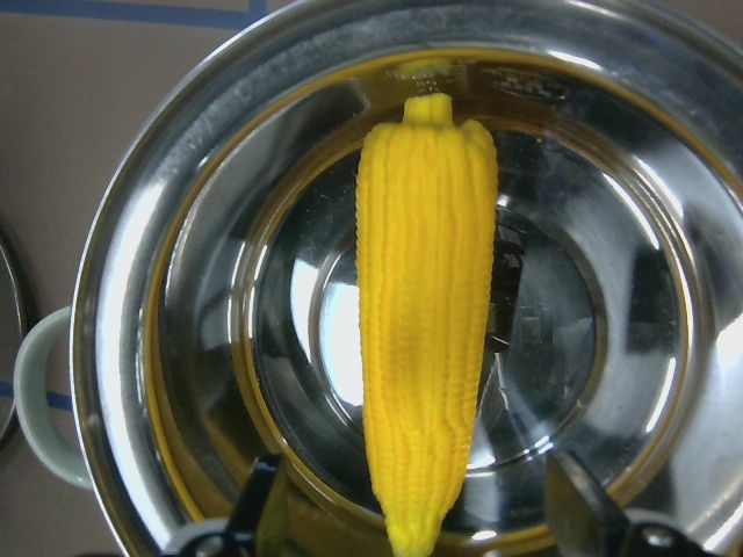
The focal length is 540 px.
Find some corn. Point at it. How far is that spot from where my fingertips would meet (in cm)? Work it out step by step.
Where the fingertips would meet: at (414, 474), depth ≈ 16.0 cm
Corn: at (426, 186), depth ≈ 17.8 cm
Forward = object depth − fingertip depth = 17.8 − 16.0 = 1.8 cm
Right of the fingertips ≈ 0.5 cm
Down from the fingertips ≈ -8.9 cm
Total distance = √(forward² + right² + down²) = √(1.8² + 0.5² + (-8.9)²) = 9.1 cm
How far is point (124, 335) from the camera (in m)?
0.187
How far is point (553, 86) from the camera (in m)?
0.181
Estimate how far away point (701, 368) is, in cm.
20.2
